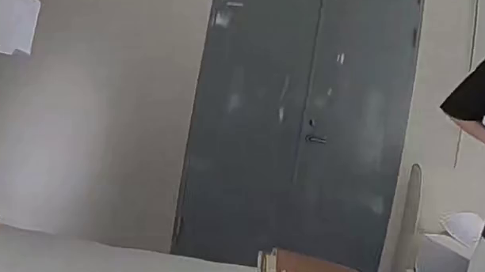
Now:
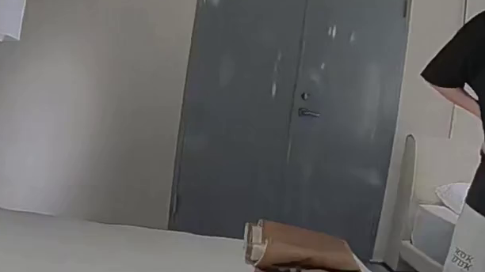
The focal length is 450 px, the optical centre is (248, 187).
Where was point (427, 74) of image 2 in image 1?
[446, 106]
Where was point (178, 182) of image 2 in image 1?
[183, 204]
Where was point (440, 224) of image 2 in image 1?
[446, 255]
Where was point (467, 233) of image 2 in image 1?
[482, 267]
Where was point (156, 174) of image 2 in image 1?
[161, 195]
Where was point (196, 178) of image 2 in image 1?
[201, 201]
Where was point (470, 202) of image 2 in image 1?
out of view
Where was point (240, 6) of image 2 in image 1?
[251, 30]
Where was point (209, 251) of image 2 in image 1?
out of view
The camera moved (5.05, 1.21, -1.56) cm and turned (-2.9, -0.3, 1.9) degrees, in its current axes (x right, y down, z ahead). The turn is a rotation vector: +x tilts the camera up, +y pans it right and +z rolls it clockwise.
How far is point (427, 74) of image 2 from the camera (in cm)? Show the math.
Match in image 1: (446, 106)
Lens distortion: too large to triangulate
Depth ≈ 124.3 cm
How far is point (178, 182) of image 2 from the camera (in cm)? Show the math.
Match in image 1: (183, 204)
Lens distortion: small
Without the rotation = (183, 204) rotated by (2.9, 0.3, -1.9) degrees = (186, 183)
Disparity in x = 186 - 178 = 8 px, too small to triangulate
Depth ≈ 292.9 cm
